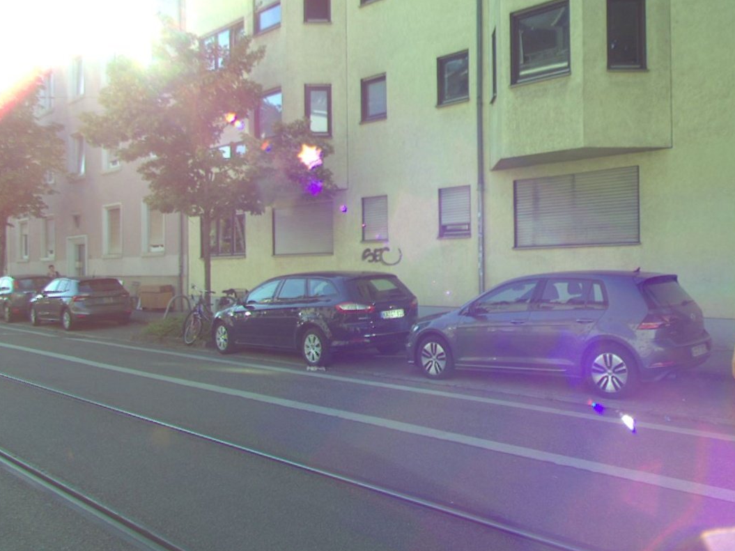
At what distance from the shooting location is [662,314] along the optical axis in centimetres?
765

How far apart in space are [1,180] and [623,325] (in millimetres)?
24013

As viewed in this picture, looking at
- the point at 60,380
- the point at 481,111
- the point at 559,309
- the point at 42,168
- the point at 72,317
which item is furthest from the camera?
the point at 42,168

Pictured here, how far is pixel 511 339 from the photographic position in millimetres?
8791

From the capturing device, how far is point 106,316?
19847mm

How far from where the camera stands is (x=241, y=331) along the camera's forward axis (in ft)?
41.9

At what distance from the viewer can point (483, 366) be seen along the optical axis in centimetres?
911

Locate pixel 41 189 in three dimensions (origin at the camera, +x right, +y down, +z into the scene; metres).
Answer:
(-14.35, -3.69, 31.60)

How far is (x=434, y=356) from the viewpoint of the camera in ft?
32.0

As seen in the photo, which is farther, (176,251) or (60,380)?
(176,251)

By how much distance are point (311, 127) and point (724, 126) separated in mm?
9573

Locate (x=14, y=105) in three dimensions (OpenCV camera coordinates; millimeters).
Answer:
(-12858, -6073, 26180)

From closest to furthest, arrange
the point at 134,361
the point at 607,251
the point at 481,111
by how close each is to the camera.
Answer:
the point at 607,251 → the point at 134,361 → the point at 481,111

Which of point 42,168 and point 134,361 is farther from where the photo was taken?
point 42,168

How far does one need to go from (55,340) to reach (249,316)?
295 inches

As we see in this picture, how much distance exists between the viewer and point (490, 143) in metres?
13.4

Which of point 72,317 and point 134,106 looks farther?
point 72,317

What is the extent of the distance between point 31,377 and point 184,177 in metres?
6.55

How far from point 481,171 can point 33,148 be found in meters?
21.4

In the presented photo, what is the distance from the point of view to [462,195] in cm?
1409

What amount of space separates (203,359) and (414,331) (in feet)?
16.0

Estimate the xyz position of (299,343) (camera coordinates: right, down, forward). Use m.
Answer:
(-1.09, 1.08, 11.53)

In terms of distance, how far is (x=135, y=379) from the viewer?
1020cm
